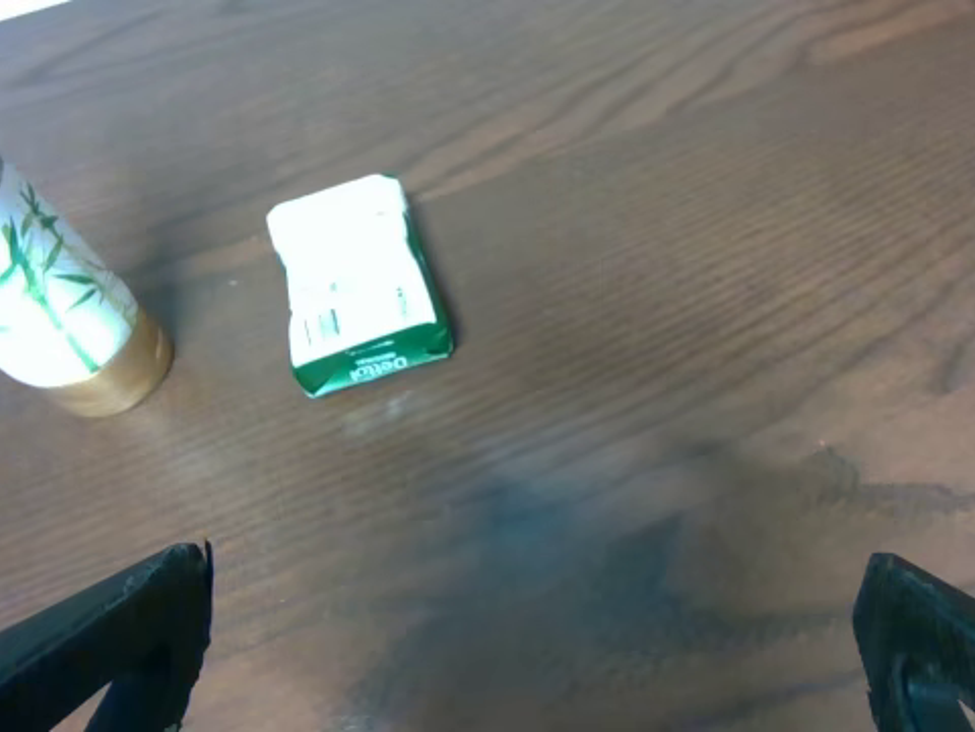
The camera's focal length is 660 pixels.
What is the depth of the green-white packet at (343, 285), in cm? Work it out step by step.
Physical size ≈ 5.1 cm
Edge pixels: (291, 302), (423, 261)
Size in pixels = √((423 − 291)² + (302 − 261)²) = 138 px
Distance = focal length × physical size / size in pixels = 660 × 5.1 / 138 = 24.4 cm
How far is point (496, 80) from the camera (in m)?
0.357
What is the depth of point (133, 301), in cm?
25.1
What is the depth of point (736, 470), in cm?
21.4
